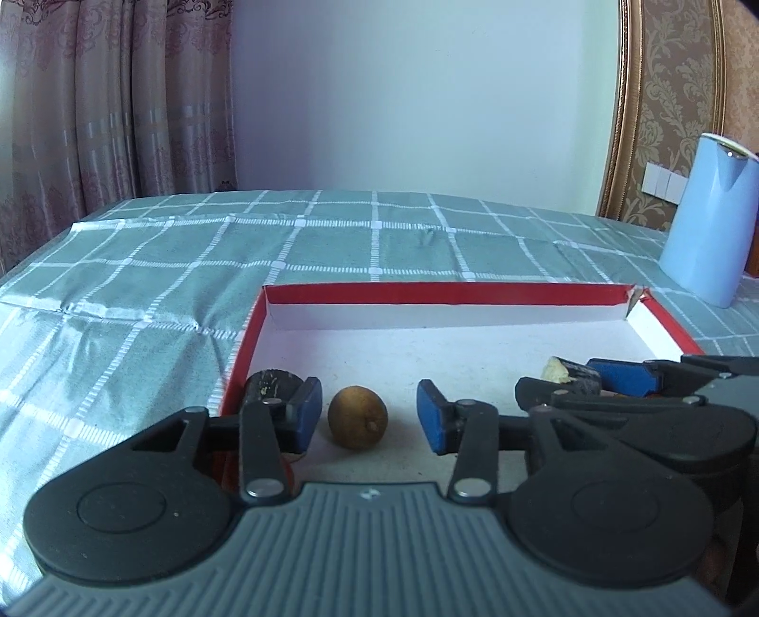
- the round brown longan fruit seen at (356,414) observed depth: 155 mm.
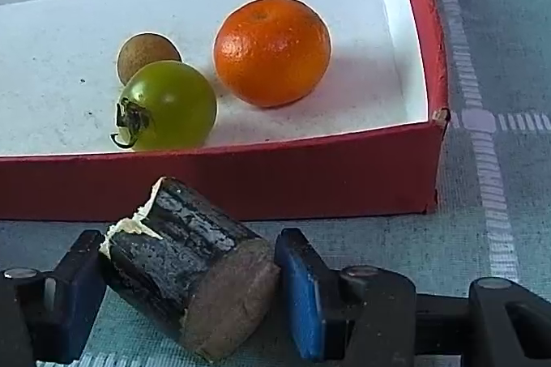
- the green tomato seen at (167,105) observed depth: 198 mm.
